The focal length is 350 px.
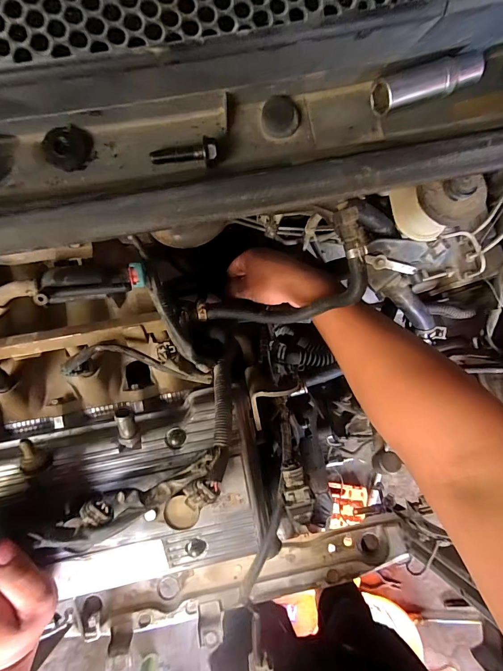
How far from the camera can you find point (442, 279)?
467 millimetres

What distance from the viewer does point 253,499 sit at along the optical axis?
34.7 cm

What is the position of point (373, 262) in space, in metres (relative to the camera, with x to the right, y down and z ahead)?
(0.121, -0.072, 0.351)

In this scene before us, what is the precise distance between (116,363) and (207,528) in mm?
201

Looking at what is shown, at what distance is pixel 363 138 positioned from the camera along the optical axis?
0.178 meters

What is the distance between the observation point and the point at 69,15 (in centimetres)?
11.7

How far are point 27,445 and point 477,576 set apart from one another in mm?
379

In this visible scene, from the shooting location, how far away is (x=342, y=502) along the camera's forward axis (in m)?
1.312

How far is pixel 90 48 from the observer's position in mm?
118

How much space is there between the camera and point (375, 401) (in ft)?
1.122

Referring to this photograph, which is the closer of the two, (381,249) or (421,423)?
(421,423)

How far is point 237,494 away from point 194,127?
1.004 feet

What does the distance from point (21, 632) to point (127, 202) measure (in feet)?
1.106

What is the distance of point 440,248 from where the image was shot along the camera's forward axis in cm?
35.2

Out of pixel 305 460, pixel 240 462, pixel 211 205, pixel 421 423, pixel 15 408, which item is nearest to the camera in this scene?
pixel 211 205

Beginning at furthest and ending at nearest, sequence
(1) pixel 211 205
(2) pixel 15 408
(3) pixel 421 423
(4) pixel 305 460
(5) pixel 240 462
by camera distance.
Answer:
(4) pixel 305 460 → (2) pixel 15 408 → (5) pixel 240 462 → (3) pixel 421 423 → (1) pixel 211 205

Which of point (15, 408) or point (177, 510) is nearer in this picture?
point (177, 510)

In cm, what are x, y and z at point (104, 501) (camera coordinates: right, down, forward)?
(-11.9, 13.5, 28.7)

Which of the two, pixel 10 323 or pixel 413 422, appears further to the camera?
pixel 10 323

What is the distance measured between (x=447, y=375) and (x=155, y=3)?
1.009ft

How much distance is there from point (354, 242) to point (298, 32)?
19.8 cm

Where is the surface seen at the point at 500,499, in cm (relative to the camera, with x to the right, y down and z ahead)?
(17.3, 11.4, 24.7)

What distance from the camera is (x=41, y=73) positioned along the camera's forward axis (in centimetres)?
11.9
